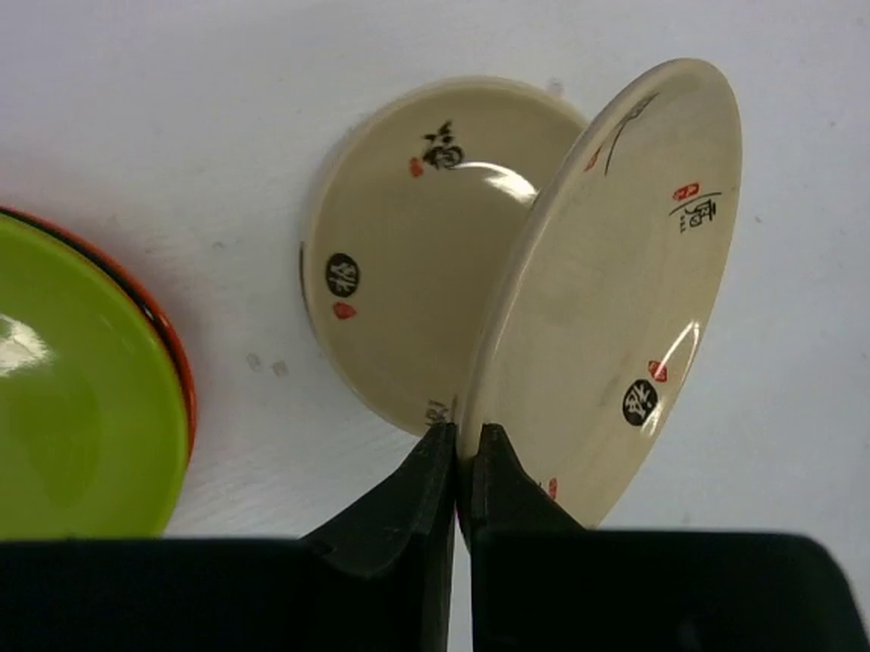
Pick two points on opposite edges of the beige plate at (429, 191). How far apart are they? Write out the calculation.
Physical size ≈ 14.0 cm
Edge pixels: (349, 384), (488, 79)
Apparent size = √((488 − 349)² + (384 − 79)²) = 335 px
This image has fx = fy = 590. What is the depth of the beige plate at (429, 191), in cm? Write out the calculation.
Depth = focal length × physical size / apparent size = 590 × 14.0 / 335 = 24.7 cm
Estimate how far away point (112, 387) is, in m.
0.210
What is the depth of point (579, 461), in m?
0.211
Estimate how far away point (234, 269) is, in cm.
24.3
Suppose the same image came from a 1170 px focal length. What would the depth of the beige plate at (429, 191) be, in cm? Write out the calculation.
Depth = focal length × physical size / apparent size = 1170 × 14.0 / 335 = 48.9 cm
